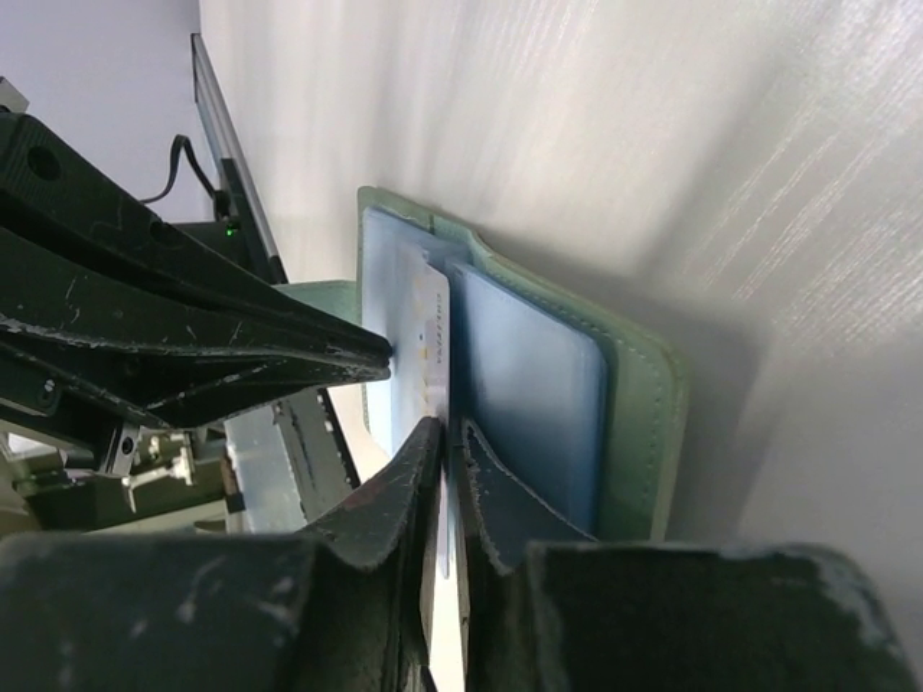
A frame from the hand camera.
How much distance separates the camera from the pale green folding card holder @ 649,381? From the lens, the pale green folding card holder @ 649,381 is about 9.5 centimetres away.
Relative to my gripper, is the pale green folding card holder @ 649,381 on the left or the right? Relative to the end effector, the pale green folding card holder @ 649,381 falls on the right.
